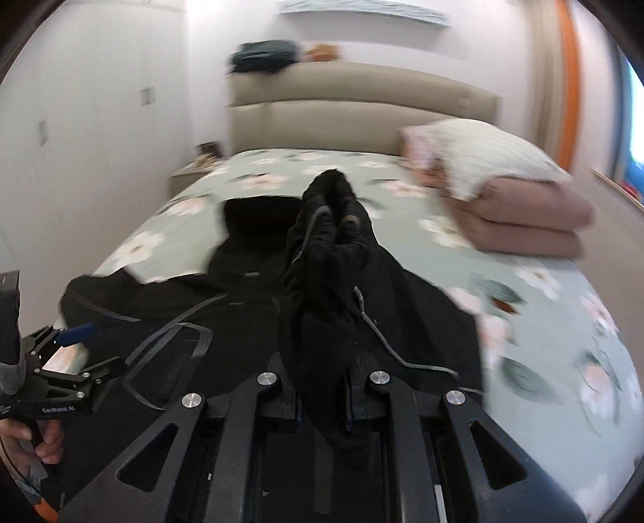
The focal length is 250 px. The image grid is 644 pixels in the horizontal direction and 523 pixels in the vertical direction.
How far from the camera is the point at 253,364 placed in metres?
0.334

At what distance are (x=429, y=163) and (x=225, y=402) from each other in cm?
117.9

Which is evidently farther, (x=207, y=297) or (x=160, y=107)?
(x=160, y=107)

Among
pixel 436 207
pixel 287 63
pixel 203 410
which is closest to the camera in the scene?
pixel 203 410

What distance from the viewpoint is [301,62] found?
3.979ft

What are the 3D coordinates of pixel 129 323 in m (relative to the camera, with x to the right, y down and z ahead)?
(-0.370, 0.108, 0.358)

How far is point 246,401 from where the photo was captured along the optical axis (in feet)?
0.212

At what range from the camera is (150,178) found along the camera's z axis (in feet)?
4.479

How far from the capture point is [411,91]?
1205 millimetres

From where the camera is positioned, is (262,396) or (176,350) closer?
(262,396)

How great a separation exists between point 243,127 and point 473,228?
1531 millimetres

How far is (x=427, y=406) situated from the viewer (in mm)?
64

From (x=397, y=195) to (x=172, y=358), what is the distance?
2.949 ft

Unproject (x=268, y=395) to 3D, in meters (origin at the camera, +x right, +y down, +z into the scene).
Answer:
(-0.017, 0.042, 0.072)

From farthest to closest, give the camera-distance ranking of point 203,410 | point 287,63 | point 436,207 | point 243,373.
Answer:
point 287,63 → point 436,207 → point 243,373 → point 203,410

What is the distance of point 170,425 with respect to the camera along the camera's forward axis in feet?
0.163

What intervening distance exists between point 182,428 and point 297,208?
0.505 metres

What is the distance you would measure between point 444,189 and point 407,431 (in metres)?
0.990

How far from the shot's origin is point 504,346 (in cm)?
36.7

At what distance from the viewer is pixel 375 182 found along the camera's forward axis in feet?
3.327

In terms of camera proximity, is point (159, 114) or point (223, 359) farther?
point (159, 114)

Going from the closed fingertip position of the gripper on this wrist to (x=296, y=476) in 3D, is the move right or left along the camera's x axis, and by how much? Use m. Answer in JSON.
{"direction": "left", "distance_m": 0.031}

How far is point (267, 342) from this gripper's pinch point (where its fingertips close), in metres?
0.265

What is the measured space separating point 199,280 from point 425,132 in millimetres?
1216

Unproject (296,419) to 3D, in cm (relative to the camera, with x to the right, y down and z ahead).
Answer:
(-0.8, 4.6, 6.5)

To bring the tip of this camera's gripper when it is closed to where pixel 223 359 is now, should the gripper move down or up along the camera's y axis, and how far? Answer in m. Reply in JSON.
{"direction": "down", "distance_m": 0.105}

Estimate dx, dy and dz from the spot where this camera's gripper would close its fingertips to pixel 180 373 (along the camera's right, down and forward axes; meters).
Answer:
(-0.217, 0.127, 0.180)
